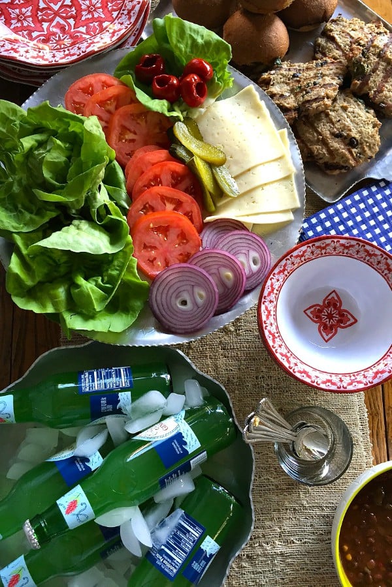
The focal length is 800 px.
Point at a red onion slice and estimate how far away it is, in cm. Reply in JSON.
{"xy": [183, 297], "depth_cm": 79.3}
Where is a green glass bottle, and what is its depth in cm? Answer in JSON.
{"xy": [139, 469], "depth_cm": 73.8}
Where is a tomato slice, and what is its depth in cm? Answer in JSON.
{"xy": [165, 203], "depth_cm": 80.6}
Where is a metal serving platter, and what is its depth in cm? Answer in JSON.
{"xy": [274, 240], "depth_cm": 84.5}
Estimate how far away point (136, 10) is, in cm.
88.9
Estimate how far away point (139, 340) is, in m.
0.794
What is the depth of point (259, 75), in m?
0.924
